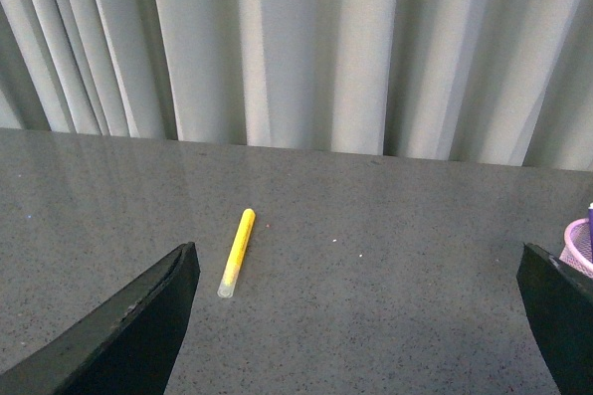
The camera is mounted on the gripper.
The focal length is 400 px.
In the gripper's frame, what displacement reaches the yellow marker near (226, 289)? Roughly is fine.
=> Left by 10 cm, then down by 24 cm, then forward by 22 cm.
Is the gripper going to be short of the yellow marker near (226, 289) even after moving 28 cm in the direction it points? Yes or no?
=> No.
